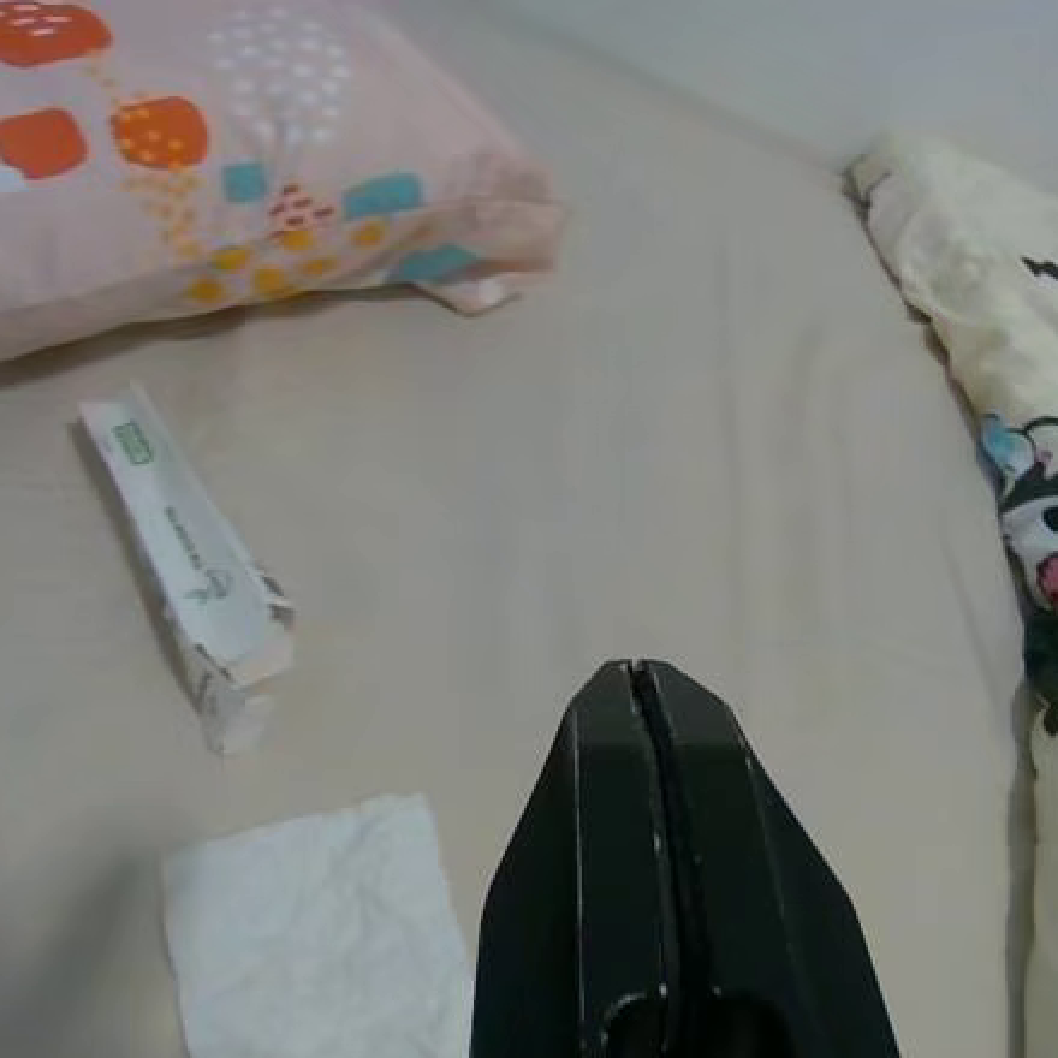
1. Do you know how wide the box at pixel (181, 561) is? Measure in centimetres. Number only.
3.7
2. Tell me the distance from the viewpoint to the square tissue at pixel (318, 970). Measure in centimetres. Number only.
32.2
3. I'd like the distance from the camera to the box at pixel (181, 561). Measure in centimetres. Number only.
35.6
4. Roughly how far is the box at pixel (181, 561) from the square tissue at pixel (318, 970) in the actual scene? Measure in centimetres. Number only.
15.3
